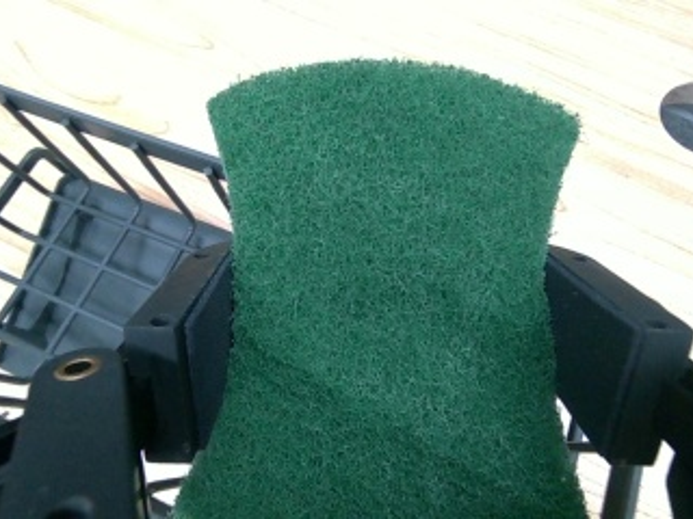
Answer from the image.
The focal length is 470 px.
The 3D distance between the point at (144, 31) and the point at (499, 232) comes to 12.1 in.
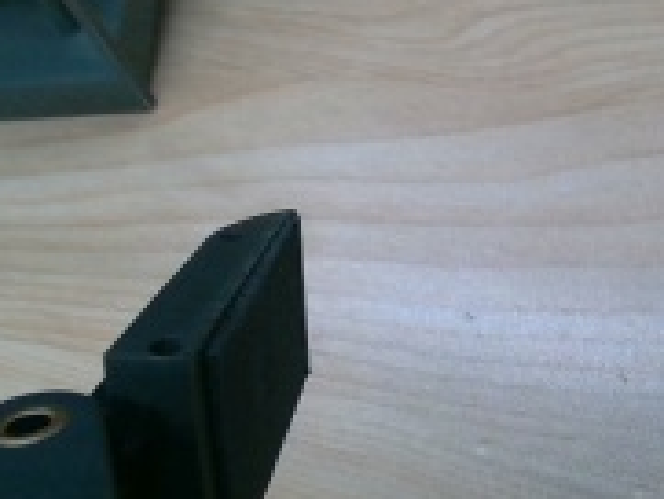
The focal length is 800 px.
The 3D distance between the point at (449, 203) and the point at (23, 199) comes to 4.6 in.
